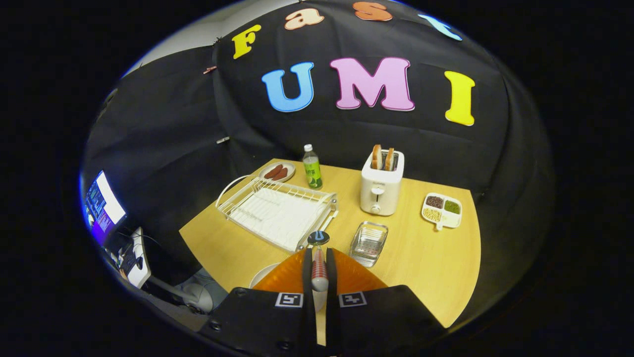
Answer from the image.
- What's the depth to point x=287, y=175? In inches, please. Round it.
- 31 in
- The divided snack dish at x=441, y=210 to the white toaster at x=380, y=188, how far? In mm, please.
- 256 mm
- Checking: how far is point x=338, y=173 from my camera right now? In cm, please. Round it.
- 77 cm
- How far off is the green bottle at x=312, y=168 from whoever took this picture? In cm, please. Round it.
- 60 cm
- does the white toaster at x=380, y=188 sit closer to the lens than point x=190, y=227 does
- yes
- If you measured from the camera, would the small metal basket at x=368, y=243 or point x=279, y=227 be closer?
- the small metal basket at x=368, y=243
